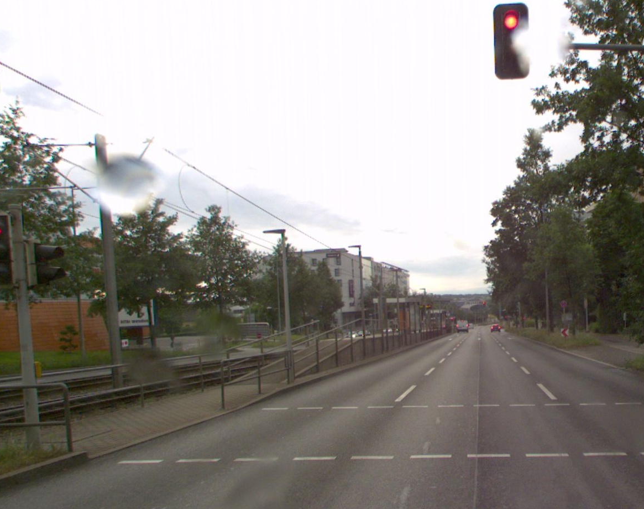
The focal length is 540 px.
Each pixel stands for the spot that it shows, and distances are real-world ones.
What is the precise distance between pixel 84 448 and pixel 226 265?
48130 millimetres

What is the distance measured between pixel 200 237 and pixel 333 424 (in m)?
50.1

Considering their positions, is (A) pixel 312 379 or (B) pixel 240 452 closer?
(B) pixel 240 452

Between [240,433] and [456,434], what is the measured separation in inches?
131

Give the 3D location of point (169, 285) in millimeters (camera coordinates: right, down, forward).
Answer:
(-10899, 2541, 45676)

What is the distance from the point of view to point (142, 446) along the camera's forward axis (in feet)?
26.2

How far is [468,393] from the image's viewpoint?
11.7 metres

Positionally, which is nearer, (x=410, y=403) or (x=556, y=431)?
(x=556, y=431)

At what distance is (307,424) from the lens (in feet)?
29.3

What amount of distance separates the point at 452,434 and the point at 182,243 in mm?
42255

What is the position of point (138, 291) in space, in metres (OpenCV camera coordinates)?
(-12.87, 3.01, 45.02)

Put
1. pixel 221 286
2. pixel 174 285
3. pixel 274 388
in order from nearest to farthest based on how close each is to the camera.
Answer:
pixel 274 388 < pixel 174 285 < pixel 221 286

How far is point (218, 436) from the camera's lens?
8346mm

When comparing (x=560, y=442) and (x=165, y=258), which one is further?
(x=165, y=258)

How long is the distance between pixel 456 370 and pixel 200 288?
4057cm

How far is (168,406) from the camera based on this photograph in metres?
12.1

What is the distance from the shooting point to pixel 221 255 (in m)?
55.4

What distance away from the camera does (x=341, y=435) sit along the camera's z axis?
7.81m

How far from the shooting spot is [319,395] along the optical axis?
1266 centimetres

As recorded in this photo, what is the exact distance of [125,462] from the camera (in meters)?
7.06

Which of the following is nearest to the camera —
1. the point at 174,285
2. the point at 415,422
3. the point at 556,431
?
the point at 556,431

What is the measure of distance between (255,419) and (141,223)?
124 ft

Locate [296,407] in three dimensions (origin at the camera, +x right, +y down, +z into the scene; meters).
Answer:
(-0.48, 3.01, 10.95)
